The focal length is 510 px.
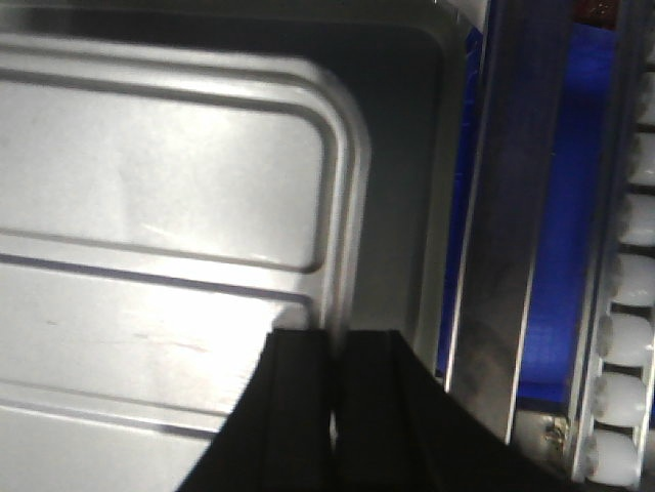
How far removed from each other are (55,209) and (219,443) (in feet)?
0.273

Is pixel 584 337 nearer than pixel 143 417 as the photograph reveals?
No

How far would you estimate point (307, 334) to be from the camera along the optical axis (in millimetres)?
113

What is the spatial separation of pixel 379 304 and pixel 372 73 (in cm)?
13.0

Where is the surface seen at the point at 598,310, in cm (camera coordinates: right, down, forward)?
(14.8, 4.4, 27.9)

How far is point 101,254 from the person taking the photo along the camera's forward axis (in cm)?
13.0

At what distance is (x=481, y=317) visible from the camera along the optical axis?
0.884 ft

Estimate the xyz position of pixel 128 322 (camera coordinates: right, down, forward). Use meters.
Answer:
(-0.052, 0.024, 0.133)

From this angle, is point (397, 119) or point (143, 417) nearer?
point (143, 417)

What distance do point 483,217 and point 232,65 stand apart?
19.3cm

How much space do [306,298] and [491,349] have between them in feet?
0.586

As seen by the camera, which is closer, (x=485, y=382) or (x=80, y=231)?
(x=80, y=231)

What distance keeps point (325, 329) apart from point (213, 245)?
3.6cm

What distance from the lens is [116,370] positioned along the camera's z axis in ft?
0.447

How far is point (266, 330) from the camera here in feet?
0.415

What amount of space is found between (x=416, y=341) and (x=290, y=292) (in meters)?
0.170

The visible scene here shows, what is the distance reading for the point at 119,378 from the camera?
137 mm

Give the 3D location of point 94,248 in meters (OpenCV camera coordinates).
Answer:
(-0.059, 0.005, 0.130)

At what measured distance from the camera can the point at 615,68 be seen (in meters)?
0.277

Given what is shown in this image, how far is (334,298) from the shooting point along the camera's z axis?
0.389 ft

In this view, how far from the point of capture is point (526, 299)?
0.880 ft
